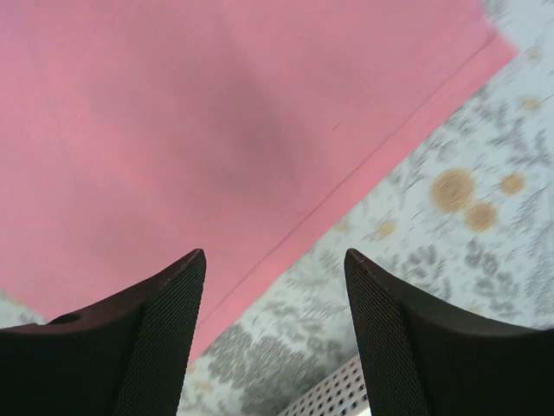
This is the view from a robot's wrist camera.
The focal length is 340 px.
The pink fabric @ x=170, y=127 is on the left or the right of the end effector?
left
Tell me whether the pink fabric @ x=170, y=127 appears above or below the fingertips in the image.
above
